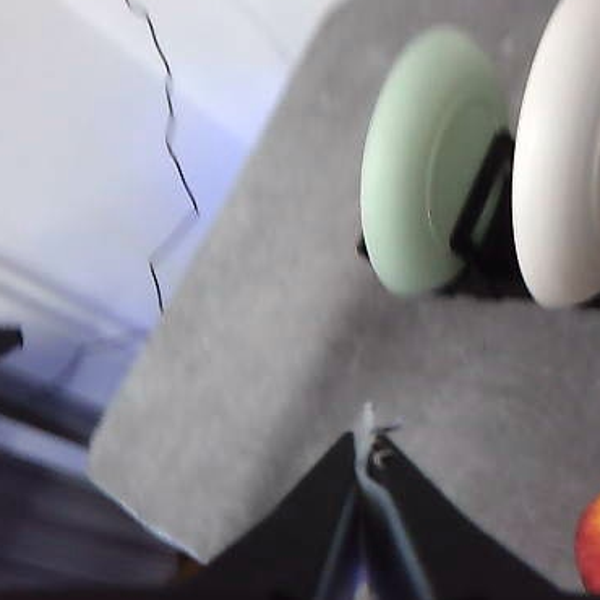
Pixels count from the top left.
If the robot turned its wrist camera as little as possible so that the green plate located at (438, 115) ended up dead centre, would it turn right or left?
Right
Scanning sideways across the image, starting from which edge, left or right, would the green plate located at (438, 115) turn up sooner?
Right
